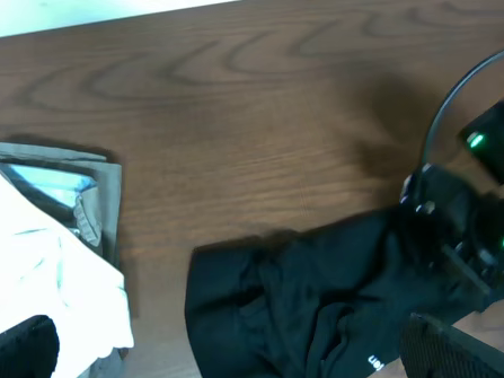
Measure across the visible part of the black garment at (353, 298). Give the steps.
Physical size ≈ 19.2 cm
Opposite edges: (338, 224), (370, 374)
Size in pixels = √((370 - 338)² + (374 - 224)²) = 153 px
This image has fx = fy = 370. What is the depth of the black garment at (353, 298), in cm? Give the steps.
Depth = focal length · physical size / size in pixels = 370 · 19.2 / 153 = 46.4 cm
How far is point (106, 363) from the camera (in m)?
0.393
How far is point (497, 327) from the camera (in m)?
0.501
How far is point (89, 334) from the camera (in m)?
0.348
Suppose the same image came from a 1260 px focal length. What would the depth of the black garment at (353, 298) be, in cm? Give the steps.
Depth = focal length · physical size / size in pixels = 1260 · 19.2 / 153 = 158.1 cm
